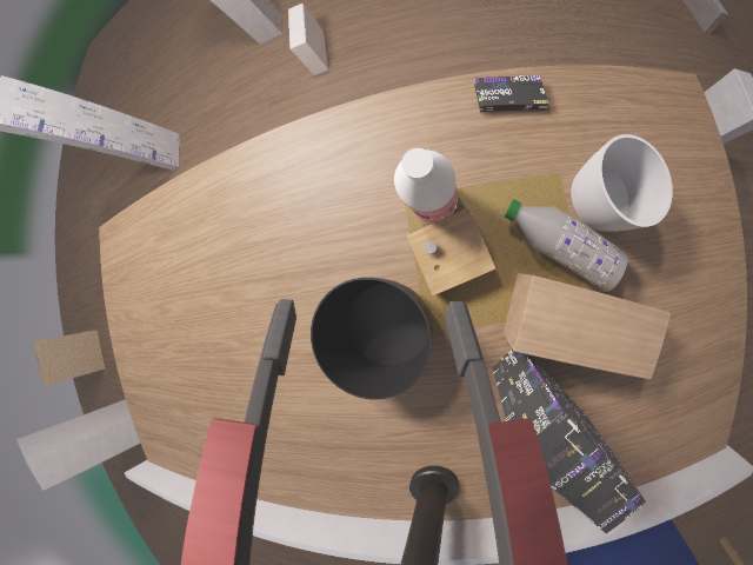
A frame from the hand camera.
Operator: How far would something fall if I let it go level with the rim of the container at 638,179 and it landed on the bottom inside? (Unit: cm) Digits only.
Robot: 11
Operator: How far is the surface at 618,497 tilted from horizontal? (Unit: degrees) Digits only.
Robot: 0
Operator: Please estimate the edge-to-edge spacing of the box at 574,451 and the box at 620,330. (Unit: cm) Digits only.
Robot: 1
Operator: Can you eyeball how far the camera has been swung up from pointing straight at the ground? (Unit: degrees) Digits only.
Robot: 16
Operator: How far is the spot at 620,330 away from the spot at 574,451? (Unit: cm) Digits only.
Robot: 19
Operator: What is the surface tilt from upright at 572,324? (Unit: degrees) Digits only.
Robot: 90
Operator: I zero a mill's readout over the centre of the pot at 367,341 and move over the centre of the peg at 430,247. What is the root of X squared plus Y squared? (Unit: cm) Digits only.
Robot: 14
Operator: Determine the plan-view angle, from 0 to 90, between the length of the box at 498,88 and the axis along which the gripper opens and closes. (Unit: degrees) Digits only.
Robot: 5
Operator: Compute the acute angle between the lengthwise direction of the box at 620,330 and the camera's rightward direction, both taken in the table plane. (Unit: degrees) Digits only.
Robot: 12
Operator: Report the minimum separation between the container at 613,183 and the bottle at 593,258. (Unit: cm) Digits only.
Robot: 1
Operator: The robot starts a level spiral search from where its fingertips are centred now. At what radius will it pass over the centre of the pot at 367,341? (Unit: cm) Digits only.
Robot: 10
